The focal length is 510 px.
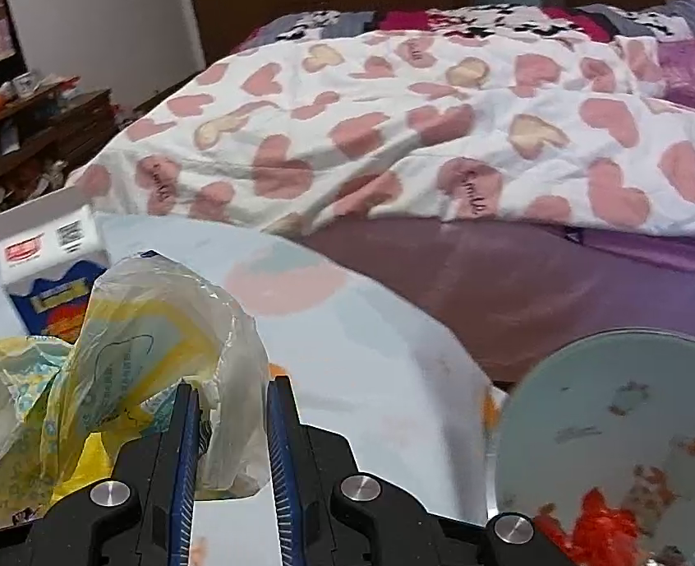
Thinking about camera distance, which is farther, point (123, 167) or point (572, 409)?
point (123, 167)

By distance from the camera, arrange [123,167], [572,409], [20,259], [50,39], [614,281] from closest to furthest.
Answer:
[20,259] → [572,409] → [614,281] → [123,167] → [50,39]

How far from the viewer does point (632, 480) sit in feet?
1.145

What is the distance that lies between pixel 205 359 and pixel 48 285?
8.94 inches

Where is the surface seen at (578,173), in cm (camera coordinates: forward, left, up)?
(72.2, -36.8, 16.2)

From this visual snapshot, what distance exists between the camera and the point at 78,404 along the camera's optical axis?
11.9cm

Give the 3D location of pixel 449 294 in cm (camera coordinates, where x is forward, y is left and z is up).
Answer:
(80.4, -16.5, -1.8)

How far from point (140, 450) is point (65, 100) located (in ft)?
8.257

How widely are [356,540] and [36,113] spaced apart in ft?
8.135

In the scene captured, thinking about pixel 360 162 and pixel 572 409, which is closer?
pixel 572 409

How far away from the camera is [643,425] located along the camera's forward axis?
1.073ft

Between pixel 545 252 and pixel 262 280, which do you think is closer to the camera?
pixel 262 280

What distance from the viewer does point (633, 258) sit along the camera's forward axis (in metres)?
0.691

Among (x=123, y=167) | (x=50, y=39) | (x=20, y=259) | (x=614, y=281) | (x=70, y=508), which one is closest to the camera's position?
(x=70, y=508)

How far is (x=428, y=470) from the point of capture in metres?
0.226

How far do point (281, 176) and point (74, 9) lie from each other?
8.675 feet

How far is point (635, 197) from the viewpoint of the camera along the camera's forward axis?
0.680 m

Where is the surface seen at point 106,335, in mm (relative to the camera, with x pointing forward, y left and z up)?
(120, 61, -14)

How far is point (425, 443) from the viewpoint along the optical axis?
0.240 metres

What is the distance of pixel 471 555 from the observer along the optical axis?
7.1cm

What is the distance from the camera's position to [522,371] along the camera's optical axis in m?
0.846

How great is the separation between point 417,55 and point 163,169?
0.642 meters

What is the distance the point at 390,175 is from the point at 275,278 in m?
0.469
